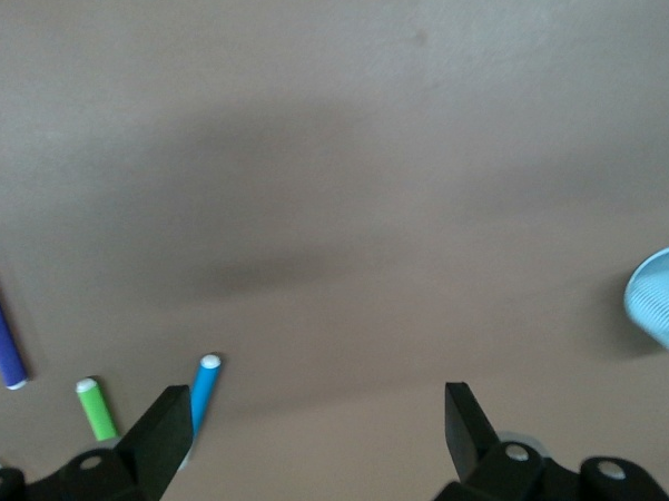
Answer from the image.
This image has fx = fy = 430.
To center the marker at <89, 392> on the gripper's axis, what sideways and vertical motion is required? You'd move 22 cm left and 11 cm down.
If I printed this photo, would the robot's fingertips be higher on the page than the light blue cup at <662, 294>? No.
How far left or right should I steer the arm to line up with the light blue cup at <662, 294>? 26 cm right, roughly.
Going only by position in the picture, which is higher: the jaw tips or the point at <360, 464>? In the picture, the jaw tips appear higher than the point at <360, 464>.
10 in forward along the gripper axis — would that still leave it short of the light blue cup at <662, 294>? No.
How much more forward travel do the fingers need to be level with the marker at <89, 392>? It's 21 cm.
